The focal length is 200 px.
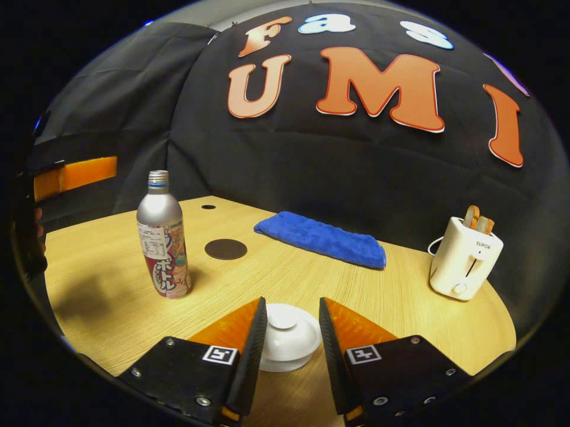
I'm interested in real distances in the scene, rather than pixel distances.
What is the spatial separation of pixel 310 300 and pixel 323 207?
0.365m

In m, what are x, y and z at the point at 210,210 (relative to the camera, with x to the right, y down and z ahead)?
(-0.269, -0.012, 0.650)

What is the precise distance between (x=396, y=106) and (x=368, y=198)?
1.041ft

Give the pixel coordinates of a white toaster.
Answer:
(464,257)

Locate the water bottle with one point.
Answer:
[164, 238]

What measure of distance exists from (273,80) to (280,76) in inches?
1.30

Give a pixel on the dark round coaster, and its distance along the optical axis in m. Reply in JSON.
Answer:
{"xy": [225, 249], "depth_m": 0.410}

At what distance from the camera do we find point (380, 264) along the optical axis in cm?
37.5

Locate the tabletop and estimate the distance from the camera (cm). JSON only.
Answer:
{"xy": [324, 279], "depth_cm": 33.9}

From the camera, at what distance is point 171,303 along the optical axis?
0.215 m

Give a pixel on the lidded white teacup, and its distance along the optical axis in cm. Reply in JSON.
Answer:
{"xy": [286, 337], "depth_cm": 12.3}

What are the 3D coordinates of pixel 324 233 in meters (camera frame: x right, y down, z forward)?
(0.108, 0.062, 0.513)

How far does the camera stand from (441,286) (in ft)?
0.841

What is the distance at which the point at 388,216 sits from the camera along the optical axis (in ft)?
1.600

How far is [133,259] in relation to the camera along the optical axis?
291 mm

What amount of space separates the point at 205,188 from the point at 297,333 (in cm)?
87.1

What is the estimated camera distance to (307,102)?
500 millimetres

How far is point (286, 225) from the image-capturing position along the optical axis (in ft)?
1.765

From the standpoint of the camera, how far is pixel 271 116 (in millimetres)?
578

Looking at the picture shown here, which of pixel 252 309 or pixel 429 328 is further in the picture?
pixel 429 328

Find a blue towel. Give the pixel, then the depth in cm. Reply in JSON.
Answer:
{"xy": [322, 238], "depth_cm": 48.7}

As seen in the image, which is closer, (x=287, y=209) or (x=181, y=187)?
(x=287, y=209)

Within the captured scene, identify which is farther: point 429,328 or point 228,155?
point 228,155
